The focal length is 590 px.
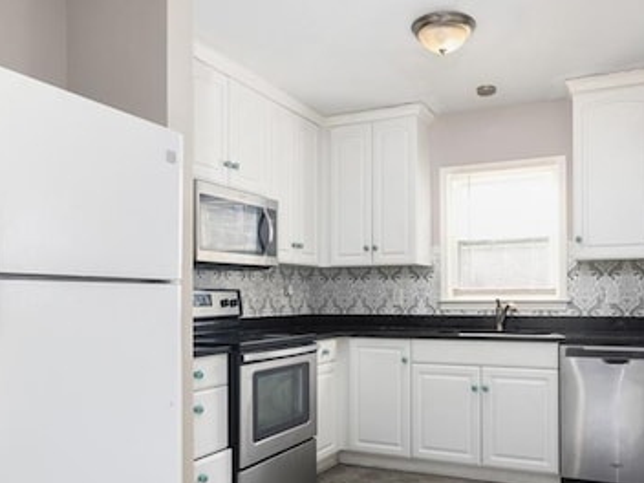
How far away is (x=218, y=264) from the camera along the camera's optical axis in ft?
11.0

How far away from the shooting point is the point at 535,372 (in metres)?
3.27

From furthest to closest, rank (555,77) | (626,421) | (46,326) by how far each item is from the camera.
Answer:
(555,77), (626,421), (46,326)

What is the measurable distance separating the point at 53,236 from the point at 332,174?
2.93m

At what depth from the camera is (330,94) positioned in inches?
155

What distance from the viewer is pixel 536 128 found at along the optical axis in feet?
13.2

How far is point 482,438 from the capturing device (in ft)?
11.1

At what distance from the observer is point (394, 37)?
3.09m

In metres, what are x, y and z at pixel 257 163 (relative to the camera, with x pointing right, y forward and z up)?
(-0.37, 3.62, 0.46)

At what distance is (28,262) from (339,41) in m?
2.15

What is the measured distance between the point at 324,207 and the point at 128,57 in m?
2.07

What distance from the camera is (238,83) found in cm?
349

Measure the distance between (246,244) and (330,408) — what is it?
3.86 ft

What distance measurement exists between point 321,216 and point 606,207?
1921 mm

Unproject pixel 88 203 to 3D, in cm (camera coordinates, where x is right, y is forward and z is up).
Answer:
(-61, 163, 9)

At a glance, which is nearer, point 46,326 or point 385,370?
point 46,326

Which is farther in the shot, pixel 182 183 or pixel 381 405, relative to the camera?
pixel 381 405

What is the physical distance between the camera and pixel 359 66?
137 inches

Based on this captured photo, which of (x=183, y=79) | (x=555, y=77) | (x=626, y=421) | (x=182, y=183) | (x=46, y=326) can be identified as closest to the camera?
(x=46, y=326)

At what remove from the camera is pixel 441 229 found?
4265 millimetres

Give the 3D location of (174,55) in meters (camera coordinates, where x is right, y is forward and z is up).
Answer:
(-0.55, 2.38, 0.70)

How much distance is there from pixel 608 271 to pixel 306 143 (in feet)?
7.23
